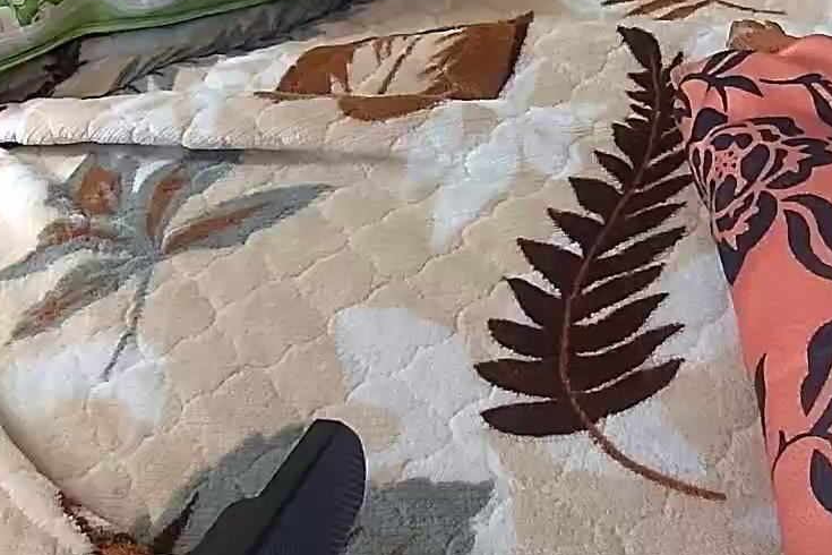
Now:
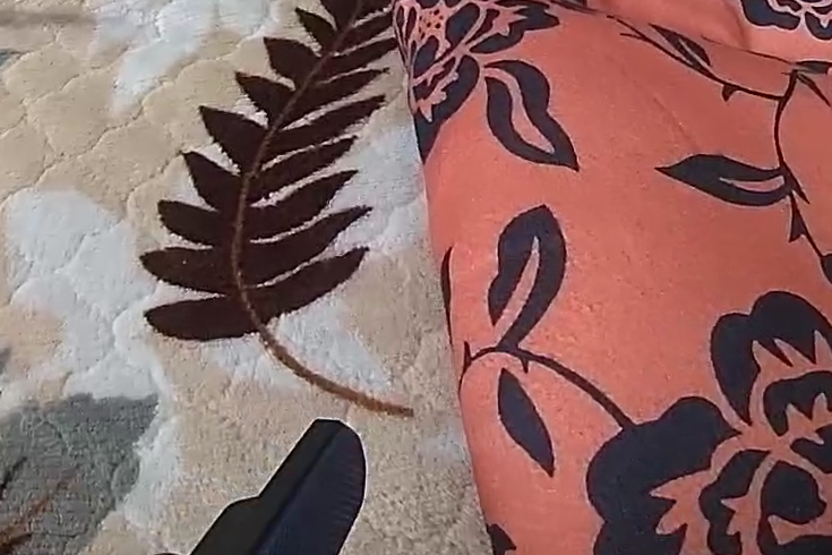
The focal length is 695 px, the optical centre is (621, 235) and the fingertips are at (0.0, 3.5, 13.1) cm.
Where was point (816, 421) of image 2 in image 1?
out of view
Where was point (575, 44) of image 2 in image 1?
out of view
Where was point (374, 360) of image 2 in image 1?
[691, 453]
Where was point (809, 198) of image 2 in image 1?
out of view
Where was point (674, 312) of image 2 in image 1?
out of view
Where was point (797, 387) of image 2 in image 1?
out of view
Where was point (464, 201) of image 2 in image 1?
[775, 315]
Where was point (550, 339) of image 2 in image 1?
out of view
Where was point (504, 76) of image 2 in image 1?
[800, 208]
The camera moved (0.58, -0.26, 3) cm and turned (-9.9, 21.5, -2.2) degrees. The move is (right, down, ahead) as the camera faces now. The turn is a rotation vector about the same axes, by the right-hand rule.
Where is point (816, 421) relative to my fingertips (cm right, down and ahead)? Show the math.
Match in image 1: out of view, so can't triangulate
Depth by eye ≈ 11.5 cm
Right of the camera ≈ 3.4 cm
Down from the camera ≈ 3.3 cm
From the fingertips = (right, down, depth) - fingertips = (3.4, 3.3, 11.5) - (0.0, 3.5, 13.1) = (3.4, -0.2, -1.6) cm
Between the fingers? maybe
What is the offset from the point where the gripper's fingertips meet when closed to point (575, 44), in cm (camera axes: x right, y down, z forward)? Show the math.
Match in image 1: out of view, so can't triangulate
Depth by eye ≈ 16.0 cm
Right of the camera = (x - centre x) × depth / focal length = (575 - 621) × 16.0 / 695 = -1.1 cm
Down from the camera = (y - centre y) × depth / focal length = (44 - 235) × 16.0 / 695 = -4.4 cm
From the fingertips = (right, down, depth) - fingertips = (-1.1, -4.4, 16.0) - (0.0, 3.5, 13.1) = (-1.1, -7.9, 2.9) cm
Between the fingers? no
